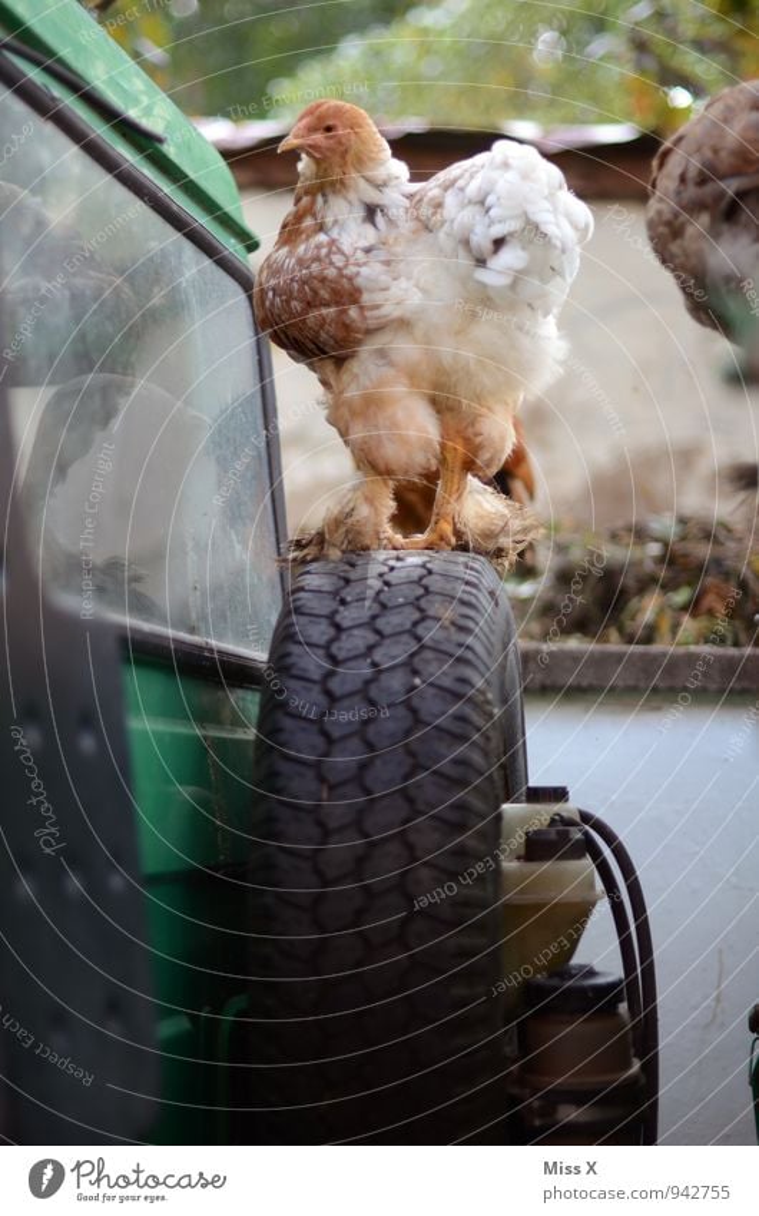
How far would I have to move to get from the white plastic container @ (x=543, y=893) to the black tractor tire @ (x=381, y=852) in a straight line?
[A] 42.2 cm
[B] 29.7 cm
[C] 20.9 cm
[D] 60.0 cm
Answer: C
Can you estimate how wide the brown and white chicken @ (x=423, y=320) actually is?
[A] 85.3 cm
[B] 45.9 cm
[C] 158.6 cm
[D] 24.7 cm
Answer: D
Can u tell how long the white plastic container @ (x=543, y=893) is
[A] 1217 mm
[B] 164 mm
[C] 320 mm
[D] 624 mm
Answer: B
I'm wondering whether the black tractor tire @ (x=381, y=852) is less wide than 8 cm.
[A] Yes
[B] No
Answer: B
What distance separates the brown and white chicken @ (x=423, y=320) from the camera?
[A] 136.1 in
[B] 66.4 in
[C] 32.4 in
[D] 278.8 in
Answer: B
